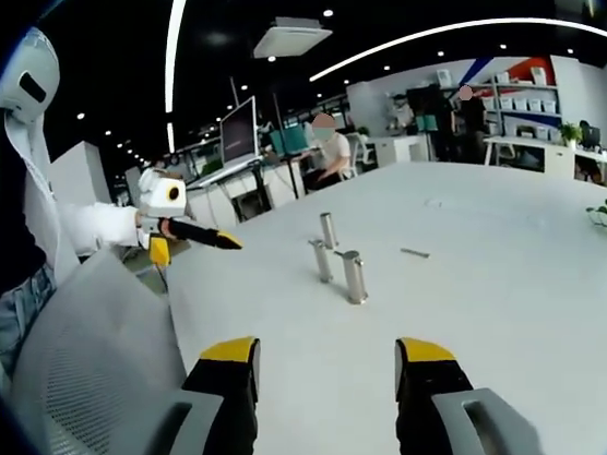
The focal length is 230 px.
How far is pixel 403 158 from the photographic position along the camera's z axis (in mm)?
3267

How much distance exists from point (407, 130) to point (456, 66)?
2191 millimetres

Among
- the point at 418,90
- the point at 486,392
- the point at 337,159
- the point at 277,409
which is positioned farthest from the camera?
the point at 418,90

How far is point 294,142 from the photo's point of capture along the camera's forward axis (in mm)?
1947

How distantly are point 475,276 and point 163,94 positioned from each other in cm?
461.1

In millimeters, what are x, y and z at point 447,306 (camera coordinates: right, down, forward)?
(161, 87, 214)

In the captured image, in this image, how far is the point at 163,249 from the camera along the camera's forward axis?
241 millimetres

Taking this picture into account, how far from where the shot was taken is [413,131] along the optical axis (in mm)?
3957

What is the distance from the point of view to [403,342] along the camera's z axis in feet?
0.29

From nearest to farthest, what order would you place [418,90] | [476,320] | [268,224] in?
[476,320] → [268,224] → [418,90]

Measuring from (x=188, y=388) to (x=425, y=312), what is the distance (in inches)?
9.37

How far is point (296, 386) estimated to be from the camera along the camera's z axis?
176mm

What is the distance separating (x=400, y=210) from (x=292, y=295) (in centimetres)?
33.8

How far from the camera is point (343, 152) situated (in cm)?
238.8

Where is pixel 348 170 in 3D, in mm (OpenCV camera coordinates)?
(500, -636, 2503)

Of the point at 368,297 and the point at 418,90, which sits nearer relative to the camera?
the point at 368,297

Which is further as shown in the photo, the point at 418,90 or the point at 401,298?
the point at 418,90

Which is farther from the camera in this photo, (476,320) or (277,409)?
(476,320)

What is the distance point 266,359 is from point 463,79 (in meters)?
5.80

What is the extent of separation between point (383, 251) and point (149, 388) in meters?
0.39

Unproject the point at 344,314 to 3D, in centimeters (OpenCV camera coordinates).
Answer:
(4.7, 10.1, 25.3)

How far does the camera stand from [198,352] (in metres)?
0.24

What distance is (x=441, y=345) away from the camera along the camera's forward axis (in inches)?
6.74
